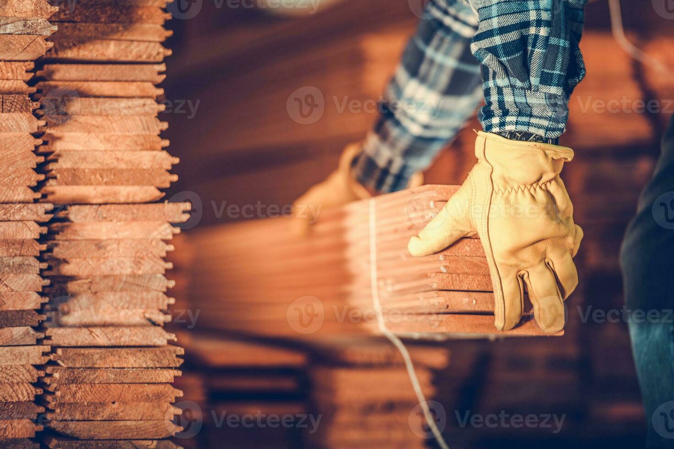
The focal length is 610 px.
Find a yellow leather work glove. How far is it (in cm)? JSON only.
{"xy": [516, 226], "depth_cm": 58.0}
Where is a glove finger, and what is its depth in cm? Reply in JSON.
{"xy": [545, 298], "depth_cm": 61.3}
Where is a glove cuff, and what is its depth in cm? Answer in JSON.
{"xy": [520, 160], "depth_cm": 58.3}
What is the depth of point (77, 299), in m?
0.633
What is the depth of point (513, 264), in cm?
60.0
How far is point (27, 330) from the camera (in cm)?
62.4
